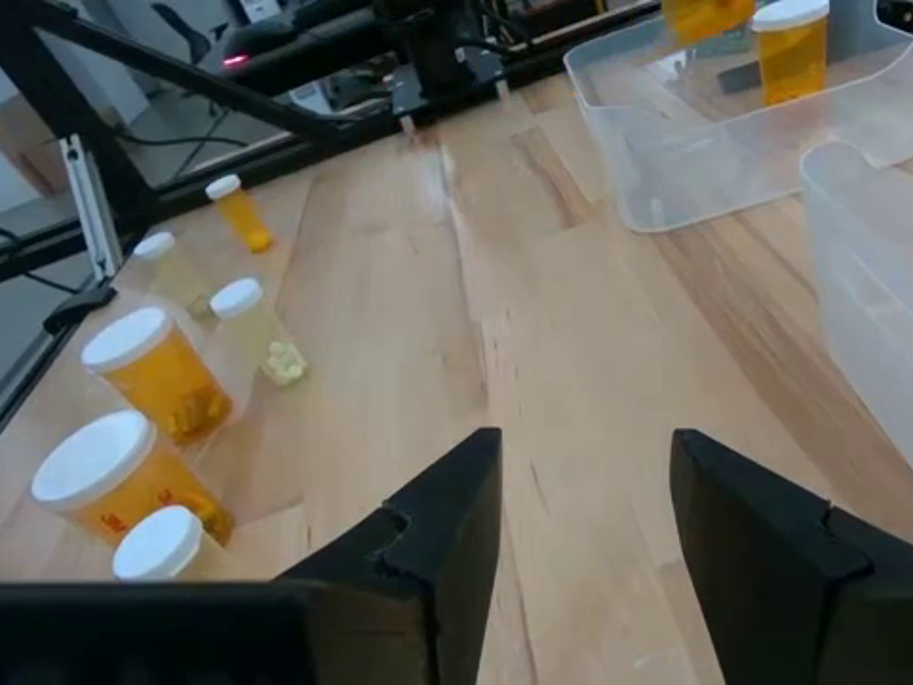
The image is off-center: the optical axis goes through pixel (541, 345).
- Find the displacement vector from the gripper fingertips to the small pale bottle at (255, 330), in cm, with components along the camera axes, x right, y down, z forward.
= [-16.2, -2.7, 22.3]
